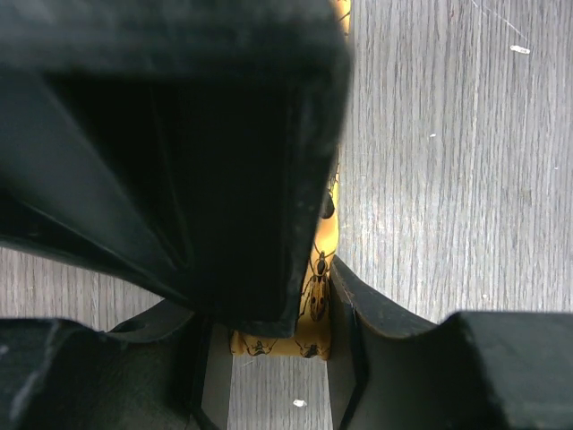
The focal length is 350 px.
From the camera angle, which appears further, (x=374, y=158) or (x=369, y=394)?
(x=374, y=158)

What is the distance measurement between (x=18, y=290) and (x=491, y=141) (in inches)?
8.61

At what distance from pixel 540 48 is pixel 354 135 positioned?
9.0cm

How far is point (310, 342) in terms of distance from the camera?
0.369ft

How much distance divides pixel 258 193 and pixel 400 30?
141mm

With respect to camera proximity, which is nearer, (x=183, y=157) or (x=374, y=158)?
(x=183, y=157)

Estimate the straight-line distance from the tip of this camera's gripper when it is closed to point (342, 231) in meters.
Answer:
0.030

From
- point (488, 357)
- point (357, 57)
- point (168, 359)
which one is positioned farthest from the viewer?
point (357, 57)

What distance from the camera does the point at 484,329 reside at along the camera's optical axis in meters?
0.034

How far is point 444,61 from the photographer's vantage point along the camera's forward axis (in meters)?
0.152

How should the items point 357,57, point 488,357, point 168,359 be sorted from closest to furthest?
point 488,357 → point 168,359 → point 357,57

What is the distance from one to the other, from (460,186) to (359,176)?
0.045m

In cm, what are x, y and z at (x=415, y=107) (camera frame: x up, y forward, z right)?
(4.8, 15.3, 5.6)

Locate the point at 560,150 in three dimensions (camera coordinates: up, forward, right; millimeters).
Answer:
(30, 154, 121)

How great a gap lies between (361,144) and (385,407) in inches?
4.43

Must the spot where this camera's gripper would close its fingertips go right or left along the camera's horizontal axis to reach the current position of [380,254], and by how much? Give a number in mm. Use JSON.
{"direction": "right", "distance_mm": 44}

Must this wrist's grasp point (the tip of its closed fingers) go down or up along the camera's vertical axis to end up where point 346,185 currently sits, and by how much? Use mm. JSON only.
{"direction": "up", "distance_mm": 32}

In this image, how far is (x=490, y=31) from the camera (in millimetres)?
152

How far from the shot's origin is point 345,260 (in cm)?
15.5

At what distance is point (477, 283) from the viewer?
156 mm

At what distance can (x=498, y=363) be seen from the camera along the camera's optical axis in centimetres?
3.3

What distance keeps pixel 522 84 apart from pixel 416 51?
0.049 metres

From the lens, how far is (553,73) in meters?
0.153

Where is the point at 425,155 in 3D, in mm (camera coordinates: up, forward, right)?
(27, 153, 61)

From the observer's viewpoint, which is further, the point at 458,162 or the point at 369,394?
the point at 458,162

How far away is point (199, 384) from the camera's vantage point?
0.075 metres

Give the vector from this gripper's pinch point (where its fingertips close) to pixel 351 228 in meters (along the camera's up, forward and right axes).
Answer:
(0.013, 0.005, 0.031)
